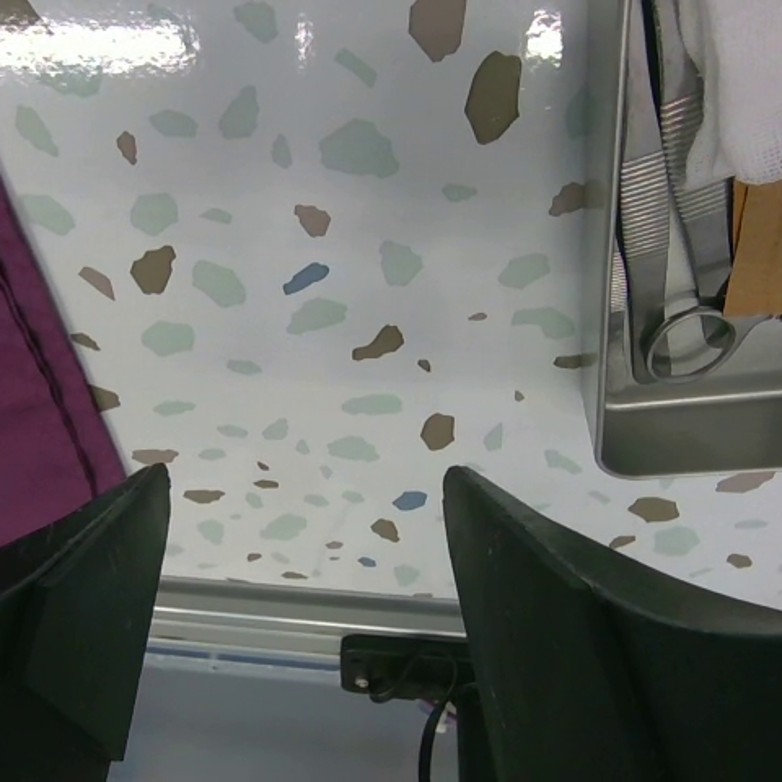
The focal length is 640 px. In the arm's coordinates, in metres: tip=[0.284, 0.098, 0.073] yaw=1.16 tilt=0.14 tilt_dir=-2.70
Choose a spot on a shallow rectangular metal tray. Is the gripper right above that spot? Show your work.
Shallow rectangular metal tray: at (745, 416)
Spot straight below the gripper: (331, 305)
Gap right in the image ≈ 0.133 m
Gap up in the image ≈ -0.028 m
Image right, in the arm's axes = (cos(yaw), sin(yaw)) = (cos(1.16), sin(1.16)) = (0.399, 0.917)
Image up, in the arm's axes = (-sin(yaw), cos(yaw)) = (-0.917, 0.399)
Move = gap right × image right + gap up × image up = 0.133 × (0.399, 0.917) + (-0.028) × (-0.917, 0.399) = (0.079, 0.111) m
Goal = tip + move = (0.284, 0.098) + (0.079, 0.111) = (0.363, 0.209) m
Length of the move = √(0.079² + 0.111²) = 0.136 m
Lined up (within 0.02 m)? 0.136 ≥ 0.02, so no
